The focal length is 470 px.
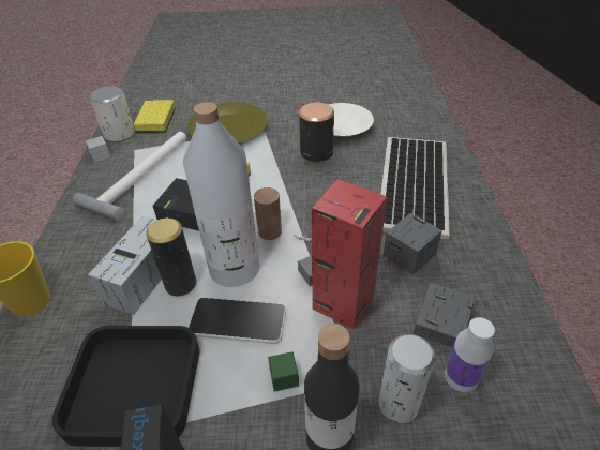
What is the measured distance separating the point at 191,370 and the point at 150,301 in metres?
0.171

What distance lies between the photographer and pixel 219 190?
645mm

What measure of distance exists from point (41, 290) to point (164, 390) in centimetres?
27.3

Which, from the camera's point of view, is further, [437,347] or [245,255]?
[245,255]

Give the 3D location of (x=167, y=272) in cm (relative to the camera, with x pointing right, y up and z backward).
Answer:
(-20.6, -7.4, -73.2)

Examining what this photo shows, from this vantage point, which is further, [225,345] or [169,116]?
[169,116]

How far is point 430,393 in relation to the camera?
64.7cm

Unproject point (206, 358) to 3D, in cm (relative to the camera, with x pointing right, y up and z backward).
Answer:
(-13.8, -19.7, -69.4)

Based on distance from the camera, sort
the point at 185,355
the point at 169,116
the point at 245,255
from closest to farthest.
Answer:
the point at 185,355 < the point at 245,255 < the point at 169,116

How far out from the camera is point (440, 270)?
0.805 meters

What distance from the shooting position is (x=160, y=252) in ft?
2.296

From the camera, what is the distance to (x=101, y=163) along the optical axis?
1057 millimetres

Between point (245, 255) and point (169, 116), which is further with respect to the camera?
point (169, 116)

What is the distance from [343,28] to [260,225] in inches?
39.82

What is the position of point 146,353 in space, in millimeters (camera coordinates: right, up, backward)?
(-229, -190, -699)

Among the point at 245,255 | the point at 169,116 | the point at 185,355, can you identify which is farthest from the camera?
the point at 169,116

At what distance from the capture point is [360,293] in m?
0.675

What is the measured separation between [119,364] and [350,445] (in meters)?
0.348

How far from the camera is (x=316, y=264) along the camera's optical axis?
0.671 metres

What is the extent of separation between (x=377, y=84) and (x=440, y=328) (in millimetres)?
807

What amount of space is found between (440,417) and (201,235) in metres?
0.426

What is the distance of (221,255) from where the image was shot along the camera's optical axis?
73.6cm

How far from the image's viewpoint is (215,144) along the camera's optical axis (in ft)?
2.029
